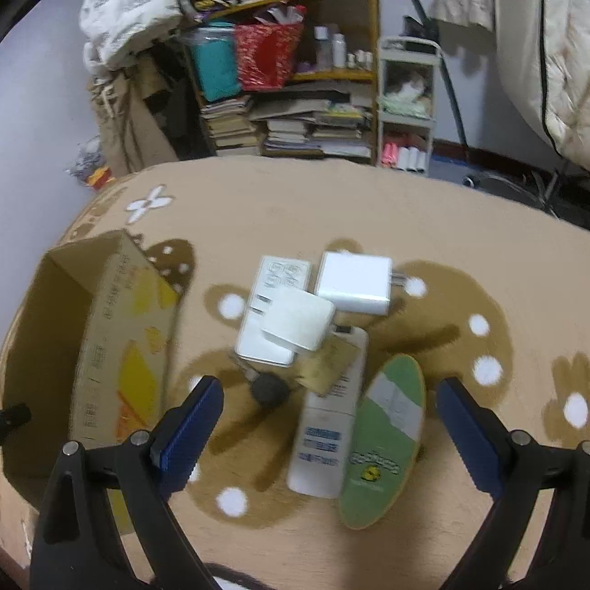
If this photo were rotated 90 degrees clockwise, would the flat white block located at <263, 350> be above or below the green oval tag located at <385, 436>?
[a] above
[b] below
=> [a]
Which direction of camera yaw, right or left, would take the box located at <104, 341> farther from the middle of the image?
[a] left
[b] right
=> [b]
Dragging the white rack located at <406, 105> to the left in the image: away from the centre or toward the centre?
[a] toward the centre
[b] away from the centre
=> [a]
